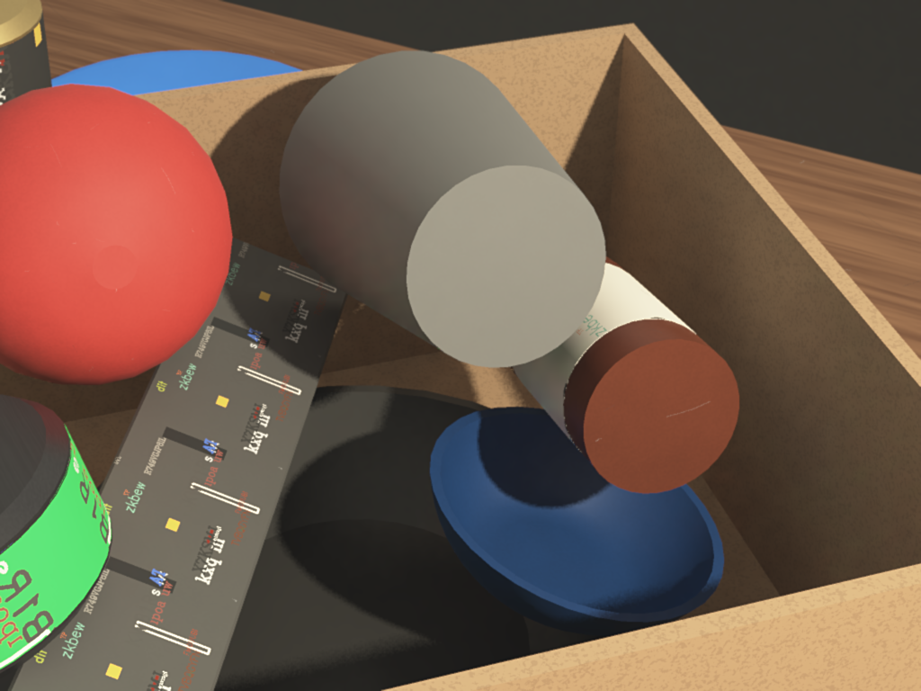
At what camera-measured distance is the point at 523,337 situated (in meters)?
0.493

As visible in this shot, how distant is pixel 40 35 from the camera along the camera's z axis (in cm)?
59.6

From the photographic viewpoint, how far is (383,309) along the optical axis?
511mm

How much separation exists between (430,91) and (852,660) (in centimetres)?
19.7

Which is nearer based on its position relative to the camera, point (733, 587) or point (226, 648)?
point (226, 648)

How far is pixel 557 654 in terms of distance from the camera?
1.299 ft

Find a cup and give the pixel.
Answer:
[441,210]

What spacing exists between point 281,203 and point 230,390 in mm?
63

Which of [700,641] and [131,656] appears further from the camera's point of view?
[131,656]

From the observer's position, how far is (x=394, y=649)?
541mm

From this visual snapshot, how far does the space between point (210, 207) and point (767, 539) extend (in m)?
0.203

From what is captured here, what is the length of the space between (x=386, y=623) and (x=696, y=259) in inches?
5.92

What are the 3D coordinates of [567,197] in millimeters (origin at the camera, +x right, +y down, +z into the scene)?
(27, -38, 483)

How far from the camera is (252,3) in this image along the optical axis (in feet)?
9.598

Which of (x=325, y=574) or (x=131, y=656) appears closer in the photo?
(x=131, y=656)

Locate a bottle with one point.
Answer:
[637,390]

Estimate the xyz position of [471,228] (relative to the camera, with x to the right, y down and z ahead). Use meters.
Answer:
(0.003, -0.029, 0.478)

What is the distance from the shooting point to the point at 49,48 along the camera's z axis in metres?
0.846

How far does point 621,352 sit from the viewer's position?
19.44 inches
